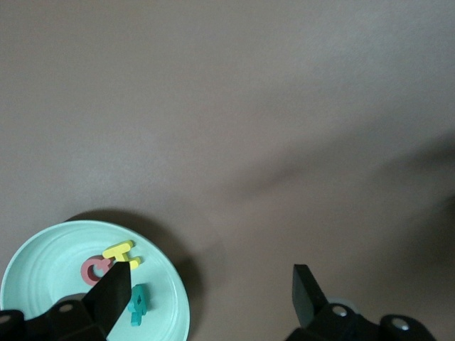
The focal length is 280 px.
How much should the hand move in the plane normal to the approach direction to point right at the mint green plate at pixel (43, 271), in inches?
left: 7.6 in, down: 2.2 in

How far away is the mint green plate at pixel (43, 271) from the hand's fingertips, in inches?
9.4 in

